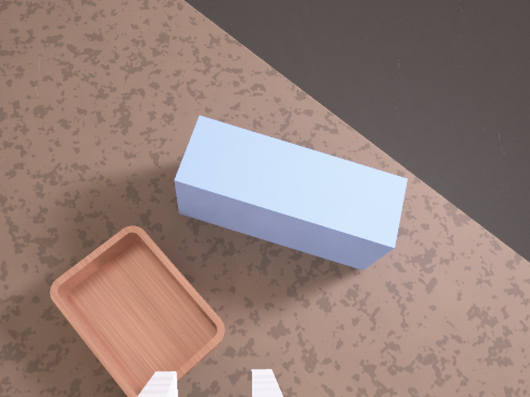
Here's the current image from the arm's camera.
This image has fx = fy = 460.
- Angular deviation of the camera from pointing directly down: 23°
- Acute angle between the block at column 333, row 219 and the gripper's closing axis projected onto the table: 18°
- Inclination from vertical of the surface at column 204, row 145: 90°
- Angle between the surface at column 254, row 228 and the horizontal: 90°
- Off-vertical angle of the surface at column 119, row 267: 90°
